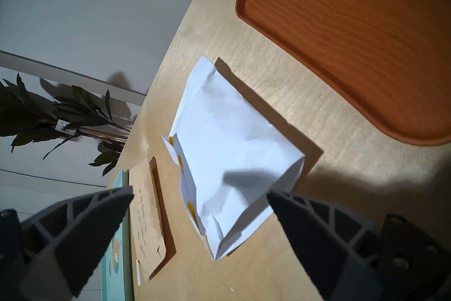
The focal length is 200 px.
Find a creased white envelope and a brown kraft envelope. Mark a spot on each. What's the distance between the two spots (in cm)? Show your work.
Creased white envelope: at (229, 154), depth ≈ 14.6 cm
Brown kraft envelope: at (145, 216), depth ≈ 28.2 cm
Gap across the image ≈ 14.3 cm
Depth gap = 28.2 − 14.6 = 13.6 cm
Distance = √(gap across the image² + depth gap²) = √(14.3² + 13.6²) = 19.7 cm
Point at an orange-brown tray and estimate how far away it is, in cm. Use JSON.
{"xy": [364, 3], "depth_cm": 10.6}
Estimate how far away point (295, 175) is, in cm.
12.1
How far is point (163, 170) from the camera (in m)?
0.316
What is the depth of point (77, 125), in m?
1.301
